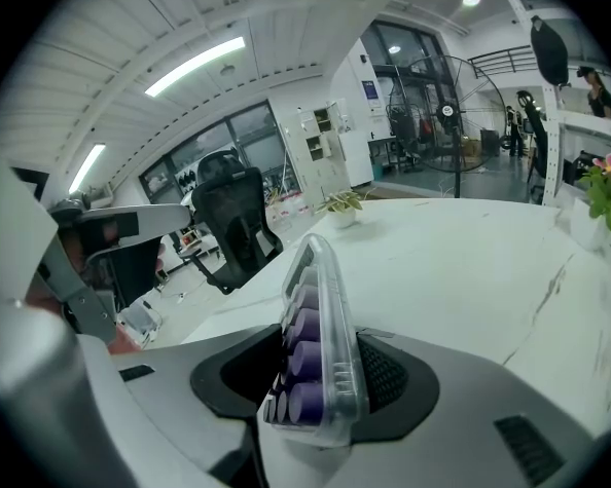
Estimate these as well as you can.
<question>How far away from the viewer does the spot at (402, 172) sit? Round it.</question>
<answer>It's about 272 cm away.</answer>
<question>the depth at the spot at (181, 318)? Round it.</question>
<answer>About 141 cm from the camera.</answer>
<question>Estimate depth: the spot at (372, 236). Round it.</question>
<answer>Its depth is about 25 cm.</answer>
<question>Depth reading at the spot at (365, 266)? Round it.</question>
<answer>About 20 cm.</answer>
<question>distance camera the spot at (368, 156)
Round it.</question>
<answer>Estimated at 255 cm.</answer>
<question>Is the spot at (204, 147) less than 500 cm away from where the picture was taken?</question>
<answer>Yes</answer>
<question>how far away is the spot at (315, 147) from the camera in this shot
Round it.</question>
<answer>Estimated at 252 cm.</answer>
<question>How long would a straight line from the spot at (372, 236) to the spot at (181, 318) be? Round it.</question>
<answer>Approximately 211 cm.</answer>
